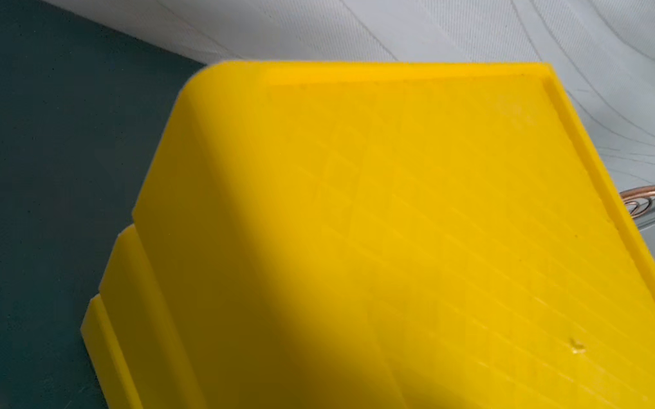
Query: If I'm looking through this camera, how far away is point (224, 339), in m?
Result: The camera is 0.116 m from point (224, 339).
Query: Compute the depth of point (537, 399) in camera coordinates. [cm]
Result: Approximately 12.4 cm.
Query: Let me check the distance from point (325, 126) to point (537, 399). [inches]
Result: roughly 3.9 in
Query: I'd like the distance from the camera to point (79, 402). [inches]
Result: 9.1 in or so.
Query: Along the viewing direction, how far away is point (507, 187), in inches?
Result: The camera is 6.3 in from point (507, 187).
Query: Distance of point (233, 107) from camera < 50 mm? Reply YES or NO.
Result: NO
